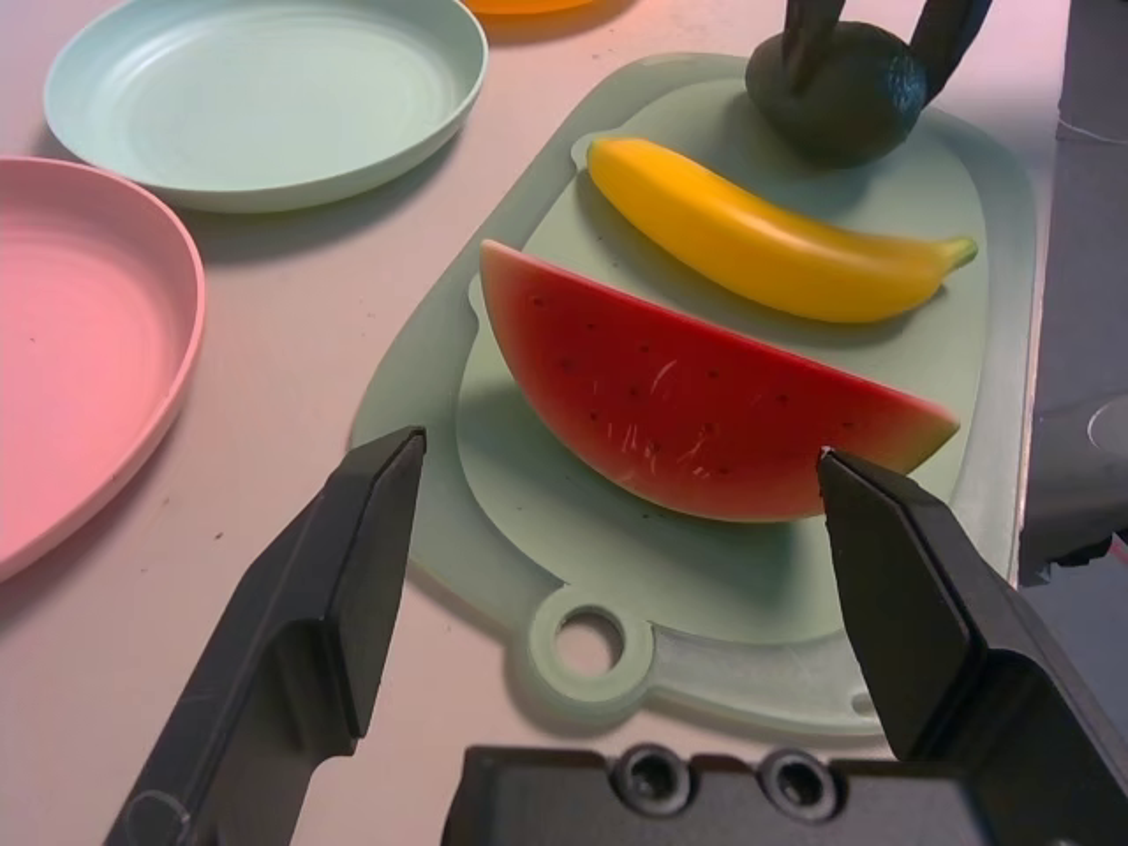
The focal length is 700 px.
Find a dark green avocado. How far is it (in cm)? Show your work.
Pixel: (864, 97)
Endpoints: (828, 43), (852, 165)
Apparent span = √((852 − 828)² + (165 − 43)²) = 124 px
True span ≈ 5.0 cm
Distance = focal length × true span / apparent span = 700 × 5.0 / 124 = 28.2 cm
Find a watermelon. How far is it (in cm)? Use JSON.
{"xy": [711, 422], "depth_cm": 16.9}
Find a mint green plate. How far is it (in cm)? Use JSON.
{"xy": [346, 122], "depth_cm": 31.3}
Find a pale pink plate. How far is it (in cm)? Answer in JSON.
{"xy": [99, 265], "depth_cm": 24.8}
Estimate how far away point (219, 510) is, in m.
0.20
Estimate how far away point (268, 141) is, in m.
0.31
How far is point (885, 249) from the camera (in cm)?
24.1
